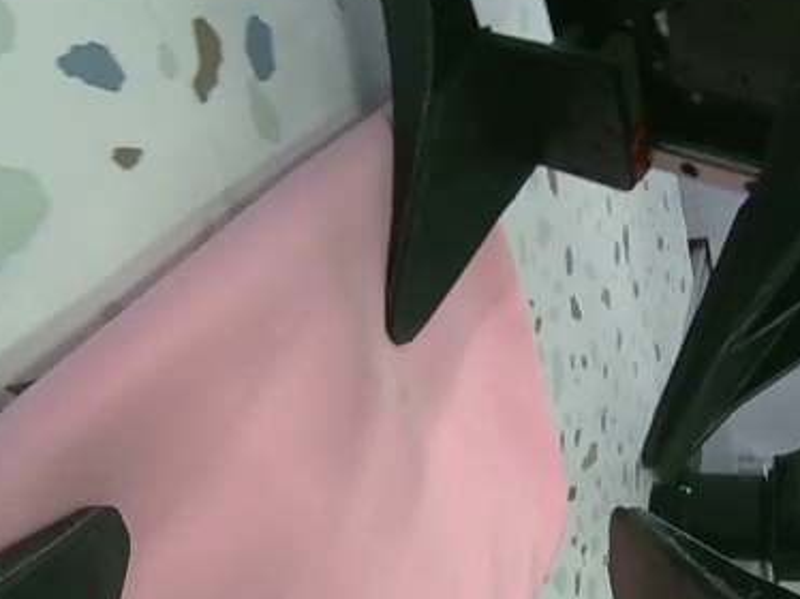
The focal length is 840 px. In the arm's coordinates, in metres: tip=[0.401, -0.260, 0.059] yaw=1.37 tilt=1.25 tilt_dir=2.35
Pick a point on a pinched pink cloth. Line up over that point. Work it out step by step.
Pinched pink cloth: pixel (341, 497)
Where the gripper would land: (193, 512)
Gap right in the image ≈ 0.053 m
Gap up in the image ≈ 0.001 m
Image right, in the arm's axes = (cos(yaw), sin(yaw)) = (cos(1.37), sin(1.37)) = (0.199, 0.980)
Image up, in the arm's axes = (-sin(yaw), cos(yaw)) = (-0.980, 0.199)
Move = gap right × image right + gap up × image up = 0.053 × (0.199, 0.980) + 0.001 × (-0.980, 0.199) = (0.010, 0.052) m
Goal = tip + move = (0.401, -0.260) + (0.010, 0.052) = (0.411, -0.208) m
Distance to move = √(0.010² + 0.052²) = 0.053 m
Lined up already (within 0.02 m)? 0.053 ≥ 0.02, so no
